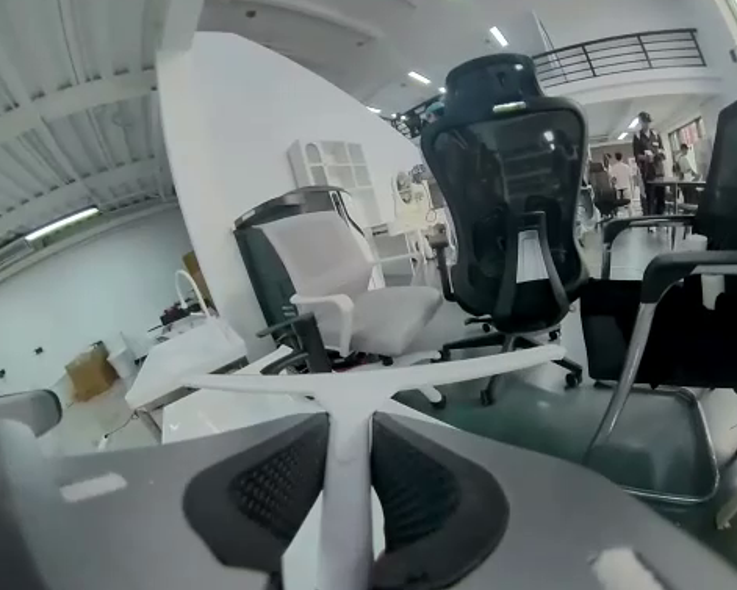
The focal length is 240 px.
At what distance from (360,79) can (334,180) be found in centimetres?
425.3

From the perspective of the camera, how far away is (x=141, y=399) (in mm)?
533

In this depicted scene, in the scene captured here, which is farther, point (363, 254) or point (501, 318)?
point (363, 254)

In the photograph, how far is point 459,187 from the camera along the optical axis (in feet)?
2.178

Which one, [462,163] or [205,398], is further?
[462,163]

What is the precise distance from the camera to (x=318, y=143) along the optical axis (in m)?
2.316

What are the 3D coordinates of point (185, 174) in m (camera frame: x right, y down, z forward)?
(-1.059, -0.715, 1.067)

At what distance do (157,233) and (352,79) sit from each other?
534.8cm

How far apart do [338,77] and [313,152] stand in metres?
4.080

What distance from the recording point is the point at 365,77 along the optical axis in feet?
14.354

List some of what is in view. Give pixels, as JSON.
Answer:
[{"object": "handle", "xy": [343, 503]}, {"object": "blade", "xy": [370, 376]}]

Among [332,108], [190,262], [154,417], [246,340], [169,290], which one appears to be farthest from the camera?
[169,290]

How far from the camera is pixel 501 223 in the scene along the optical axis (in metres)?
0.677

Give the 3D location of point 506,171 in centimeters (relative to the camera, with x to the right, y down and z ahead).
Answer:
(39.8, -35.3, 58.8)

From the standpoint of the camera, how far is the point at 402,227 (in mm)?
2445

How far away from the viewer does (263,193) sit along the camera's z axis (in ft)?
6.903

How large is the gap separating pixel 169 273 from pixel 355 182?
3442mm

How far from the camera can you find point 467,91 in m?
0.510
